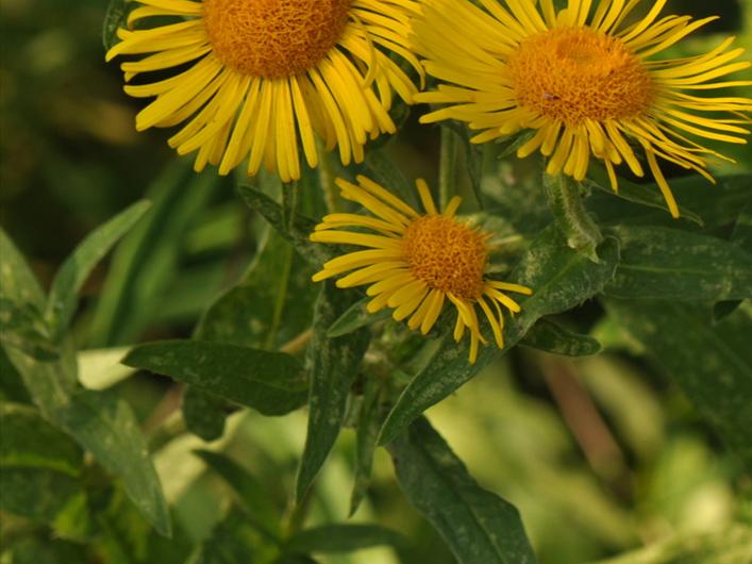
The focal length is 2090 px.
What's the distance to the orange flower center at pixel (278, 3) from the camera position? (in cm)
Roughly 23.8 centimetres

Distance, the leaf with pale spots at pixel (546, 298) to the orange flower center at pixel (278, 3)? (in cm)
Roughly 4.5 centimetres

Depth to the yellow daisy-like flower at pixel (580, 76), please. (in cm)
Roughly 23.1 centimetres

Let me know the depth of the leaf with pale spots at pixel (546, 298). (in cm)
Roughly 23.1 centimetres

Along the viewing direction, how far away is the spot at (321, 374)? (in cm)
Roughly 24.2 centimetres

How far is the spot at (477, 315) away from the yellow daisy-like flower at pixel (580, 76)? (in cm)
Roughly 3.0 centimetres

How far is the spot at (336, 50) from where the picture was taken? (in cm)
Roughly 24.3 centimetres

